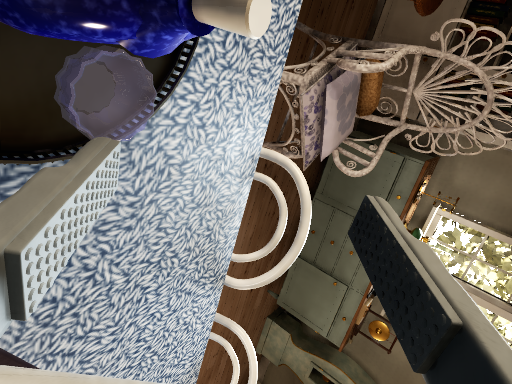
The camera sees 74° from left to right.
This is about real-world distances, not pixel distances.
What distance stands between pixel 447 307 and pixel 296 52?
2105mm

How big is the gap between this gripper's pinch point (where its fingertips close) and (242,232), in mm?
2278

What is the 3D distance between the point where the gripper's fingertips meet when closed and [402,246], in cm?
6.6

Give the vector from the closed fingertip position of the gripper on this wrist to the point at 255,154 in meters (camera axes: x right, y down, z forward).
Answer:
(0.004, -0.077, 0.546)

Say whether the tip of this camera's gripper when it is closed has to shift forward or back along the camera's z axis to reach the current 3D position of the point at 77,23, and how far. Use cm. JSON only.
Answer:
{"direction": "forward", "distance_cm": 7.3}

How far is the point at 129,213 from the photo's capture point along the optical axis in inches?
19.37

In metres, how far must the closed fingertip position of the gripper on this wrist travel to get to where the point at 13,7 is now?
0.195

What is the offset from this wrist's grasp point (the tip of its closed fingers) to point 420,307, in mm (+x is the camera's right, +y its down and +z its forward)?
(54, 34, -46)

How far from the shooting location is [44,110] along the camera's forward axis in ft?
1.122

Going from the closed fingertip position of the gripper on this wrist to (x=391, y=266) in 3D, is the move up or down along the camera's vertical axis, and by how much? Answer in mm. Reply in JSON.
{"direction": "down", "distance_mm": 26}

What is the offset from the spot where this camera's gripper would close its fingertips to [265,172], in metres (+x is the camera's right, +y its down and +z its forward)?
(0.070, -0.133, 2.161)

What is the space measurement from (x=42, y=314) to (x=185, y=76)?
372mm

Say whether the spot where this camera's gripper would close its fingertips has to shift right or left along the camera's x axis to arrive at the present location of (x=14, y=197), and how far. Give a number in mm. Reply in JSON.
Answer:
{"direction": "left", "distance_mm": 57}

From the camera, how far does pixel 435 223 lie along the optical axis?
2.705 meters

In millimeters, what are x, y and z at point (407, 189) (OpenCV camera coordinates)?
(1071, -18, 2390)

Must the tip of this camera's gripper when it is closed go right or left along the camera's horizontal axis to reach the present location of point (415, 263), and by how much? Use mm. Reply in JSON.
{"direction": "right", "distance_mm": 56}

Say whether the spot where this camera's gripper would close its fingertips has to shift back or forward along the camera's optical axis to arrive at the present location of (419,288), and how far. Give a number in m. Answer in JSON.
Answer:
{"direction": "back", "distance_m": 0.043}

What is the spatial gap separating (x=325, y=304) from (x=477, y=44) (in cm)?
229.9

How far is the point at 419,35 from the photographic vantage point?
2396mm

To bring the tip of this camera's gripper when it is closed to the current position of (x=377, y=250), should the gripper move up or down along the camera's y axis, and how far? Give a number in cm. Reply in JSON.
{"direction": "down", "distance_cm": 2.3}
